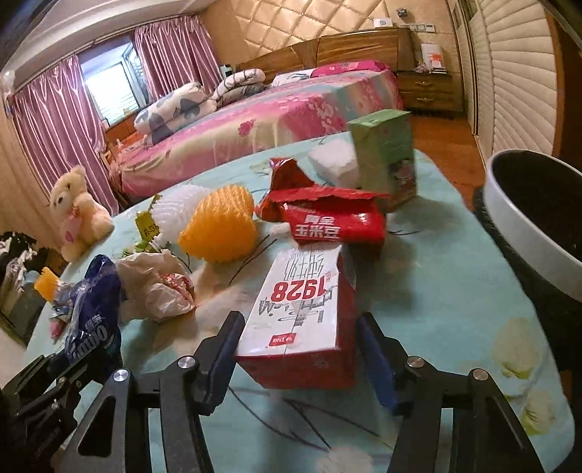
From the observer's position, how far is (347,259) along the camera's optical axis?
0.439ft

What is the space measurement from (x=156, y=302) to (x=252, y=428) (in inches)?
4.44

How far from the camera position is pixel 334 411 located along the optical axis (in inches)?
3.55

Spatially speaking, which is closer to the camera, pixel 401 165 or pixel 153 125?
pixel 401 165

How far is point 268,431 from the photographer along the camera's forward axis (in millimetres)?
89

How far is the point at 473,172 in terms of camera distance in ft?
3.010

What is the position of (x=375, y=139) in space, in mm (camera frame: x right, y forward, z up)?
(59, 152, 70)

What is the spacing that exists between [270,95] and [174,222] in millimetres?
1124

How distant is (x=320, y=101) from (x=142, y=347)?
2.821 feet

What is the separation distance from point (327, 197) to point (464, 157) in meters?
1.365

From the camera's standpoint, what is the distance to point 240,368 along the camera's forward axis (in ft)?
0.394

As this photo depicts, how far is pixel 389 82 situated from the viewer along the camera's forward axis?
1383 mm

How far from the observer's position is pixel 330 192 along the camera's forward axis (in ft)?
0.498

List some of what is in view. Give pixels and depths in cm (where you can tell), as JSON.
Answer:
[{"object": "green box", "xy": [384, 152], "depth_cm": 15.9}, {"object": "white-rimmed bin", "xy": [544, 229]}, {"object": "red wrapper", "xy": [332, 217], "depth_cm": 14.0}, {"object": "orange foam net", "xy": [217, 229]}]

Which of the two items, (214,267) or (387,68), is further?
(387,68)

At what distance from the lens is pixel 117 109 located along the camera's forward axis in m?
1.940

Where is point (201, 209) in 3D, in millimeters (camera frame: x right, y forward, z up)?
(-75, 189, 24)
